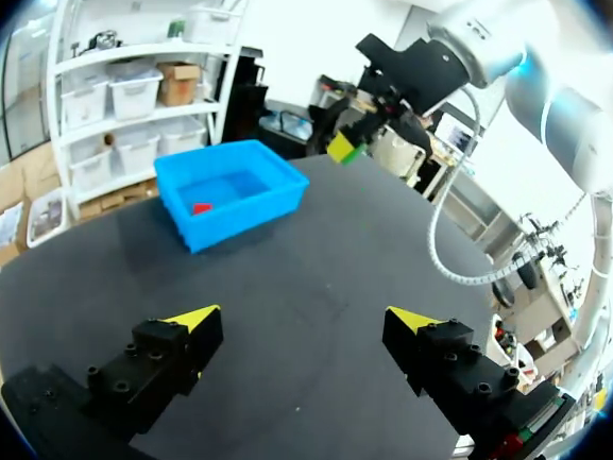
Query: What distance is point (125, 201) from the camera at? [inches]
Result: 44.0
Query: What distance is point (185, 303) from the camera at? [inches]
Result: 9.3
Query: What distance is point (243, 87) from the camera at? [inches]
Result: 53.3
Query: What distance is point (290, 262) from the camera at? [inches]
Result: 13.5
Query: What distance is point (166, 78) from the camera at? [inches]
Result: 35.3
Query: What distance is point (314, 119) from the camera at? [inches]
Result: 79.9
